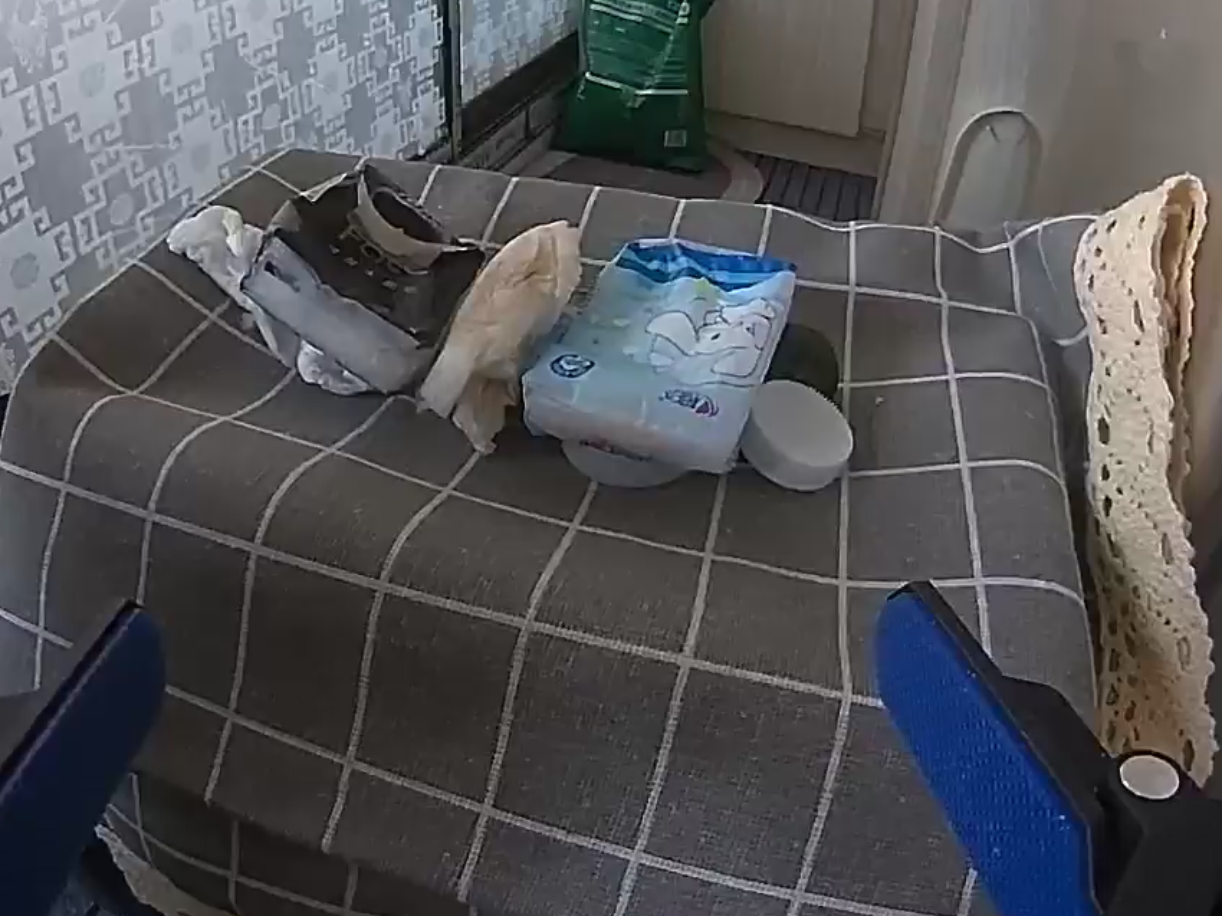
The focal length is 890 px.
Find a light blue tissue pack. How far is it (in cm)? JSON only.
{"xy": [650, 367], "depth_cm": 21.4}
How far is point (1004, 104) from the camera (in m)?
0.534
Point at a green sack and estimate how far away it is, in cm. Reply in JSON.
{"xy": [634, 101], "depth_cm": 141.3}
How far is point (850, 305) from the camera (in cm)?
27.3
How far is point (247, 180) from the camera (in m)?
0.319
